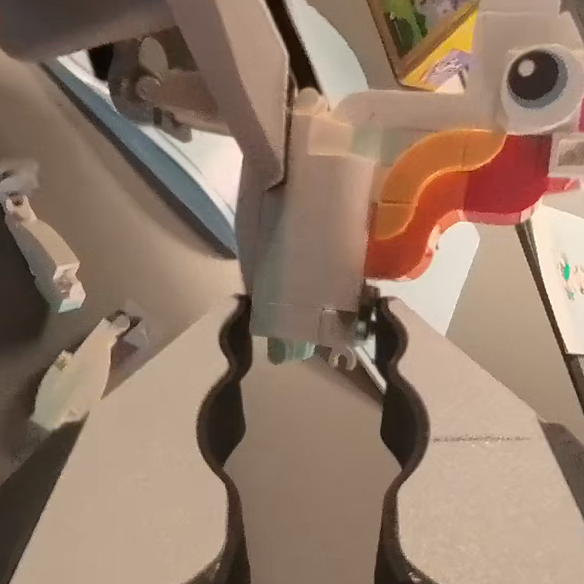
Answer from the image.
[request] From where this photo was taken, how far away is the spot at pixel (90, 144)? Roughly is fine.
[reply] Depth: 25 centimetres.
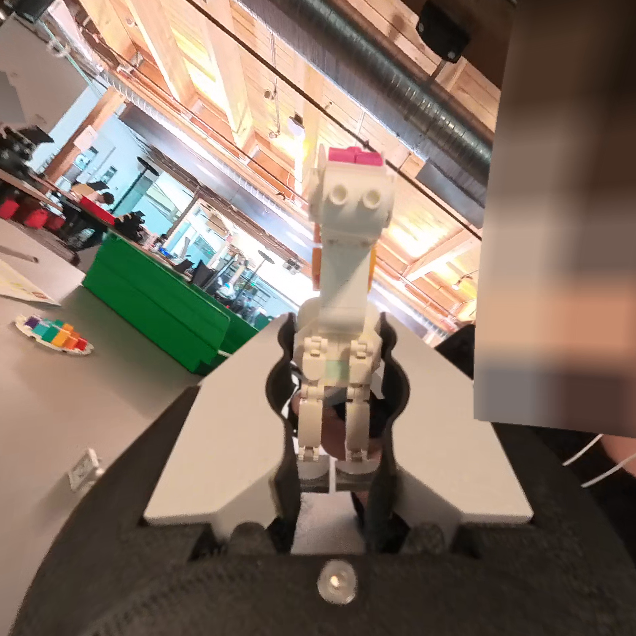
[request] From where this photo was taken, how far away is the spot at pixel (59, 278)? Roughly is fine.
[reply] Depth: 56 centimetres.
